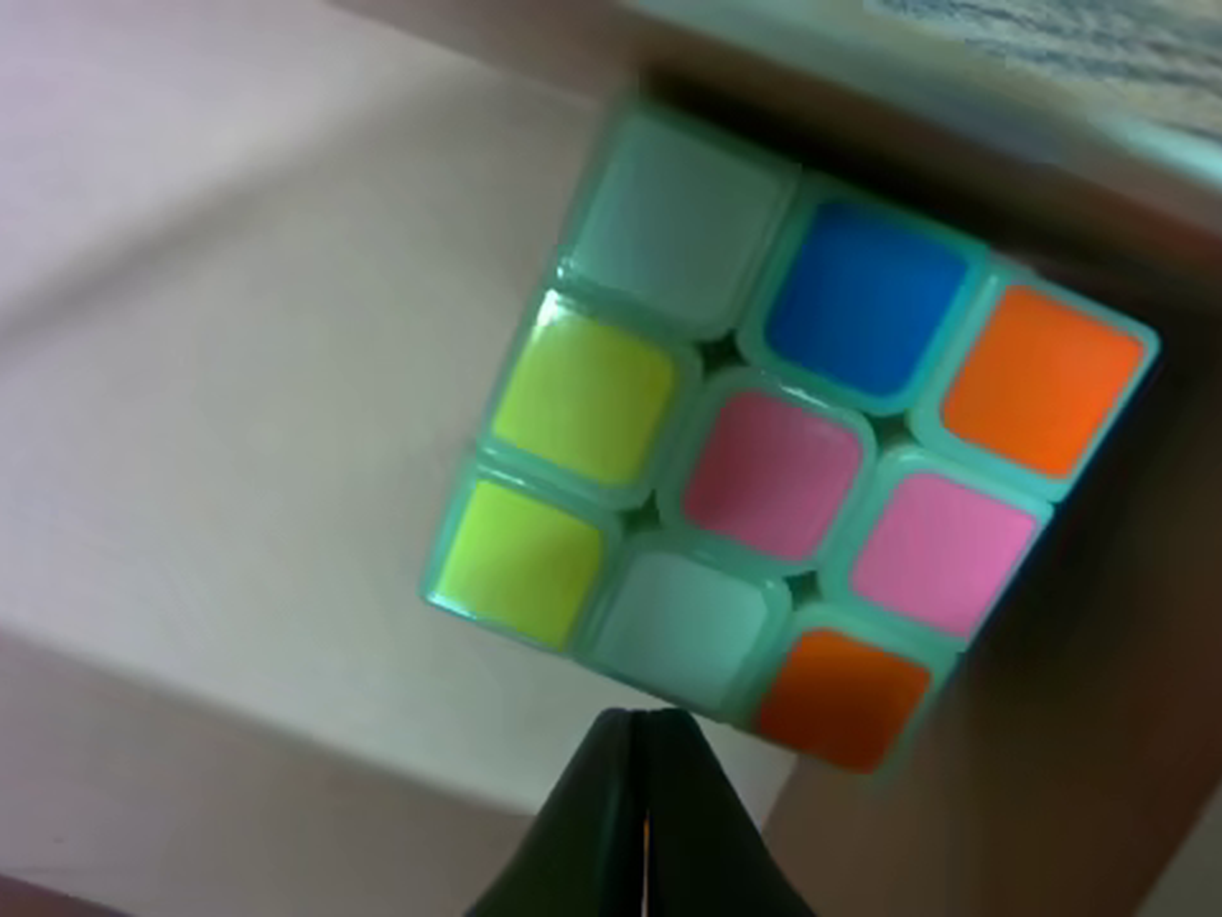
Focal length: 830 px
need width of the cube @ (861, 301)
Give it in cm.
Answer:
Looks like 1.8 cm.
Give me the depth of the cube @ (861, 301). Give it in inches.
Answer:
Looks like 3.0 in.
